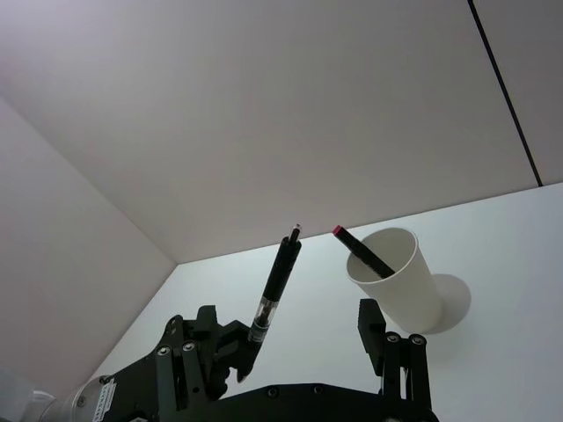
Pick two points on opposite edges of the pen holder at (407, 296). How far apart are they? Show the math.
True size ≈ 7.1 cm
Edges: (367, 295), (428, 270)
Size in pixels = sqrt((428 - 367)^2 + (295 - 270)^2) = 66 px
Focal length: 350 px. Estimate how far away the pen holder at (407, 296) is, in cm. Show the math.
Distance from the camera = focal length * true size / size in pixels = 350 * 7.1 / 66 = 37.7 cm
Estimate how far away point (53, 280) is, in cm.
82.3
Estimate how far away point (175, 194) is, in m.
0.82
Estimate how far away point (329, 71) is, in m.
0.48
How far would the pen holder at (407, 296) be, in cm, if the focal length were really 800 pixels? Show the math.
Distance from the camera = focal length * true size / size in pixels = 800 * 7.1 / 66 = 86.1 cm
